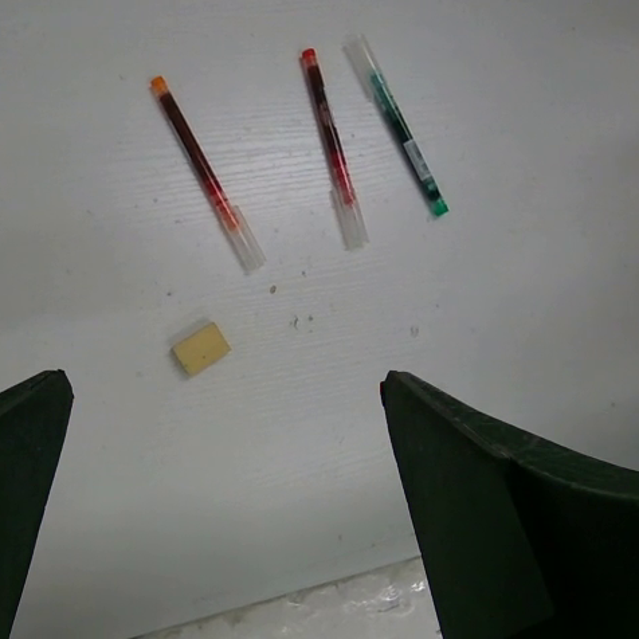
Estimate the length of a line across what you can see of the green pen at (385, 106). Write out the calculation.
Physical size ~ 14.4 cm
Opposite edges: (351, 37), (440, 215)
Apparent size = sqrt((440 - 351)**2 + (215 - 37)**2) = 199 px
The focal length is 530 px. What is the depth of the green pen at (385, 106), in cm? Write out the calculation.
Distance = focal length * physical size / apparent size = 530 * 14.4 / 199 = 38.4 cm
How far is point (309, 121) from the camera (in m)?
0.369
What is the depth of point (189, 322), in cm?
34.9
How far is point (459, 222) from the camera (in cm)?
38.8
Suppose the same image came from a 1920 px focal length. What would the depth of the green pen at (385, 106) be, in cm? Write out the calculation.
Distance = focal length * physical size / apparent size = 1920 * 14.4 / 199 = 138.9 cm
